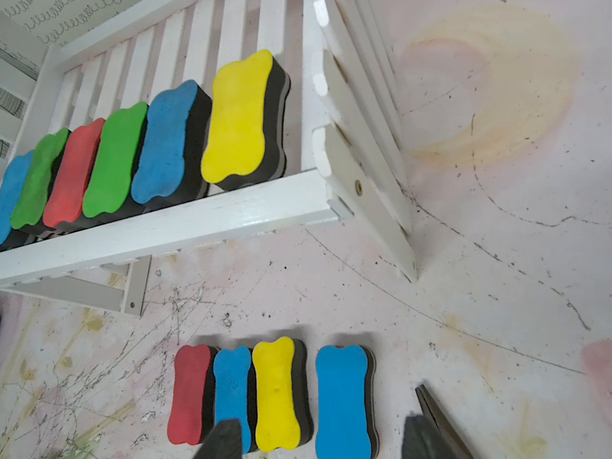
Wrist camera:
I need the width of the yellow eraser at [284, 419]. (in inches)
1.5
